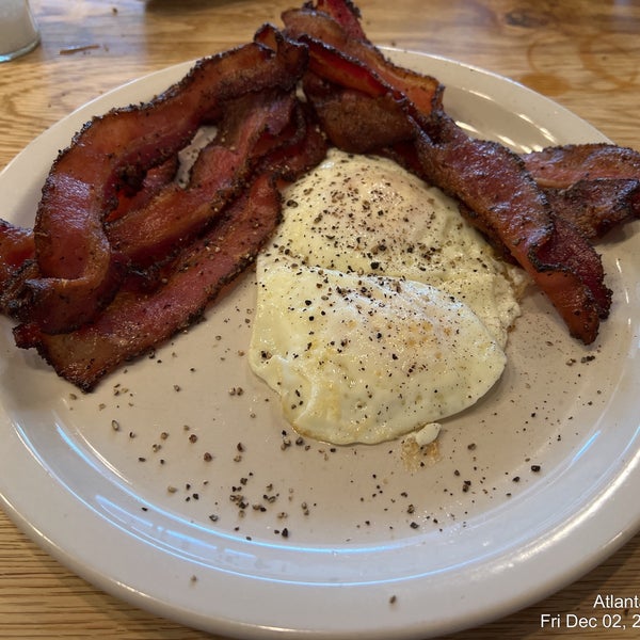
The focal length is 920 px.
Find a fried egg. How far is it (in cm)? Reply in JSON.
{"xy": [377, 304], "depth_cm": 36.1}
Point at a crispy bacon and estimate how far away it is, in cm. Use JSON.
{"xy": [182, 273], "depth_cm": 38.2}
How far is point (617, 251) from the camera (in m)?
0.393
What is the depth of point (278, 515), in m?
0.325
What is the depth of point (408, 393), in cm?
34.3
